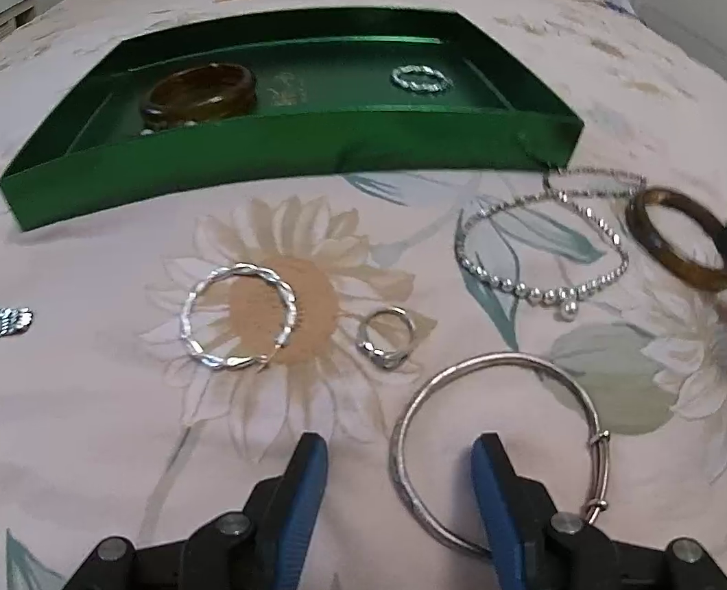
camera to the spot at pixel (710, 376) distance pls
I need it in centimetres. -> ~12.5 cm
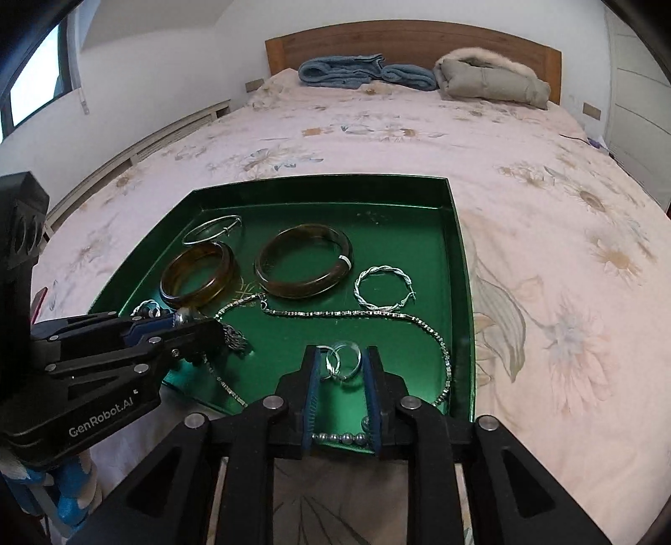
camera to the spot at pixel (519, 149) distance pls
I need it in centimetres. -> ~36.9 cm
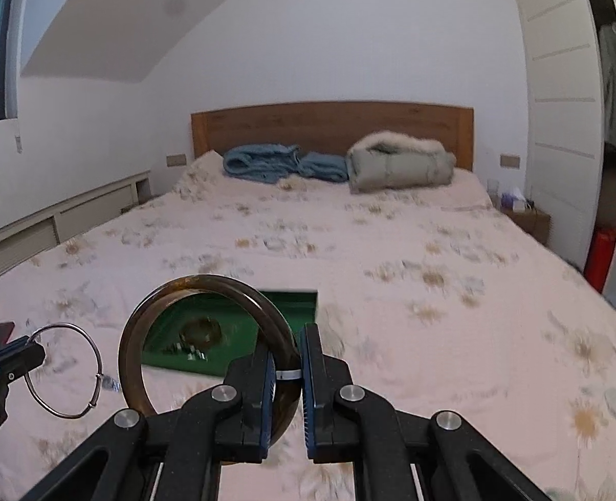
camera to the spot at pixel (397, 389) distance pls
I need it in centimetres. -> ~40.5 cm
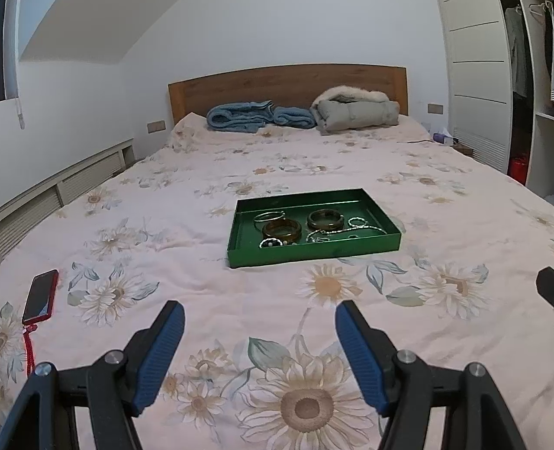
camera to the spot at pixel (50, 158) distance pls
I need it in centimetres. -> ~108.5 cm
